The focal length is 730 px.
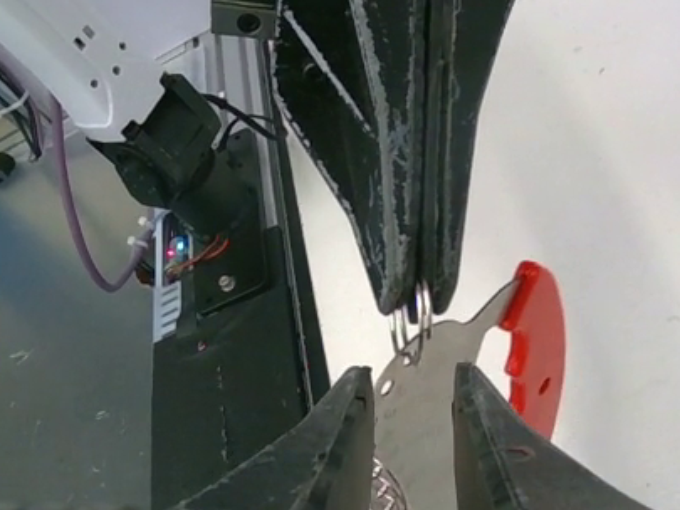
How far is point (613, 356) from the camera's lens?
426 mm

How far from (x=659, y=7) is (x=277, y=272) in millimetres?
375

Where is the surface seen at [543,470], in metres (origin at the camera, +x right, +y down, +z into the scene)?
(0.025, 0.027, 0.086)

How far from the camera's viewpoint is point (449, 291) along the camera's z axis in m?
0.159

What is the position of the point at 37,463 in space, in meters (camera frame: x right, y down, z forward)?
(-0.247, 0.173, 0.616)

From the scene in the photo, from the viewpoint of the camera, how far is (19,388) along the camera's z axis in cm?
68.3

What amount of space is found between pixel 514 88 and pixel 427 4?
0.464 metres

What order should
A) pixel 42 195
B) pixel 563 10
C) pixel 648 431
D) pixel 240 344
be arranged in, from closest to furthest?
1. pixel 648 431
2. pixel 240 344
3. pixel 563 10
4. pixel 42 195

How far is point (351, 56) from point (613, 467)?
0.311 metres

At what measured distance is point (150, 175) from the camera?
58.9 centimetres

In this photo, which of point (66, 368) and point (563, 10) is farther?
point (66, 368)

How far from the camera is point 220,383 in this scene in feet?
1.853

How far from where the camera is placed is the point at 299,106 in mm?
195

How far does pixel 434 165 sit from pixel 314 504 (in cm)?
9.0

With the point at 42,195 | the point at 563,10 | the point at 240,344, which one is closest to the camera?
the point at 240,344

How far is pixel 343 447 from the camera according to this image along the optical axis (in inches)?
3.92

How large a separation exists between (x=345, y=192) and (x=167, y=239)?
0.524m

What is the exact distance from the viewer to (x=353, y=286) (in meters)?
0.558

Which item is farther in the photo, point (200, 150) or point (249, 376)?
point (200, 150)

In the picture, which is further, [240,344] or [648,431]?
[240,344]

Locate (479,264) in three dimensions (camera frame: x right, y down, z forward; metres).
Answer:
(0.101, 0.007, 0.513)

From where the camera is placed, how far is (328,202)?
623 millimetres
